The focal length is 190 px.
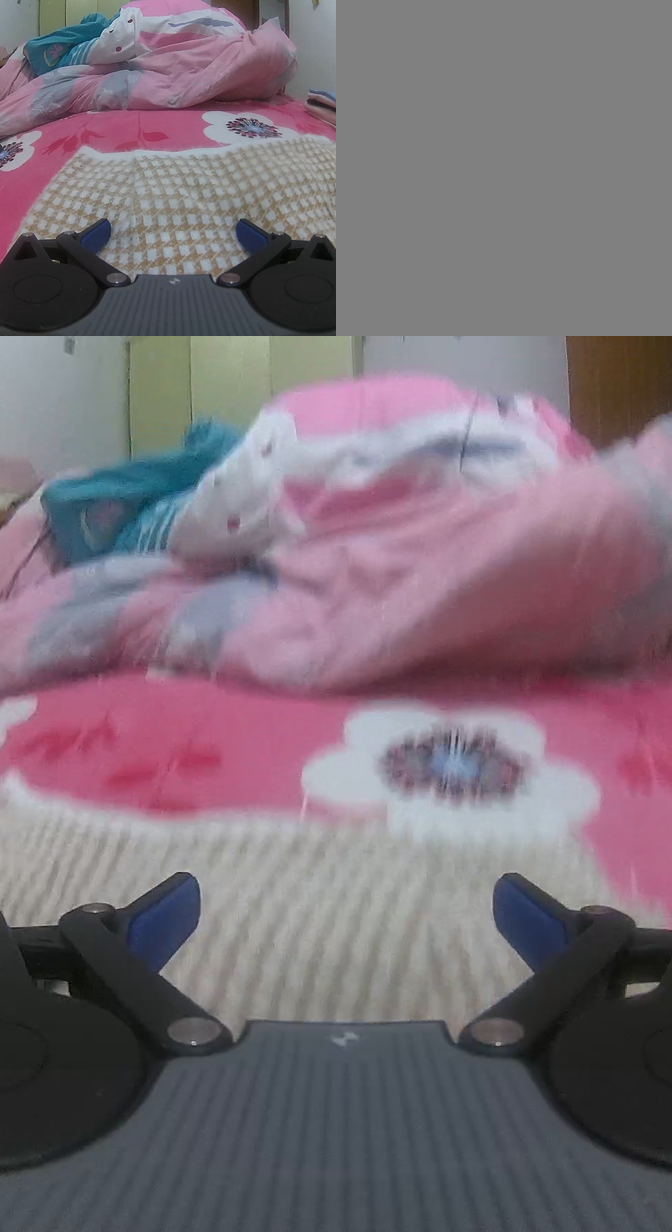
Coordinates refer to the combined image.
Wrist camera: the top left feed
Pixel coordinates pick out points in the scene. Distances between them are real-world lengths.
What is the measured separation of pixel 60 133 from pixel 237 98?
534 mm

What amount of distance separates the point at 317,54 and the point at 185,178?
2003 millimetres

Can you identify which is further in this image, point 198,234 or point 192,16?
point 192,16

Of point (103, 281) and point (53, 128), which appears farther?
point (53, 128)

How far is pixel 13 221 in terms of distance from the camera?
174mm

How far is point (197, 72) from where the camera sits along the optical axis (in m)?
0.518

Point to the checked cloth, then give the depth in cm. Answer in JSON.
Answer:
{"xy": [172, 186], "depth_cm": 16.4}

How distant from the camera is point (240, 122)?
1.434 ft

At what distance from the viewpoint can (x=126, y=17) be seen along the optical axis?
0.575 metres

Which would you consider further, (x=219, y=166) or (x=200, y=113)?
(x=200, y=113)

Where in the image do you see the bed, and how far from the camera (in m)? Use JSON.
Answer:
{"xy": [146, 129], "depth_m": 0.406}

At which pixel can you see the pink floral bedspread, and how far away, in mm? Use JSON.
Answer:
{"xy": [125, 129], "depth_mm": 410}

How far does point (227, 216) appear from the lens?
5.54 inches

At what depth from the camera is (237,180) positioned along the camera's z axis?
16.6 cm

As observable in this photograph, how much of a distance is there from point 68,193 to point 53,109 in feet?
1.549

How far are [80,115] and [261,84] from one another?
0.583m

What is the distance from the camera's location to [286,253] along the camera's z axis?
75 mm

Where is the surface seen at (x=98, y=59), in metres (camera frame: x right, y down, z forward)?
(-0.261, -0.406, 0.604)

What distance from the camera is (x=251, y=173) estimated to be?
0.167 m

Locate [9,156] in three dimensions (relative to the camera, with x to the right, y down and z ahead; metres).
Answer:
(-0.372, -0.033, 0.335)
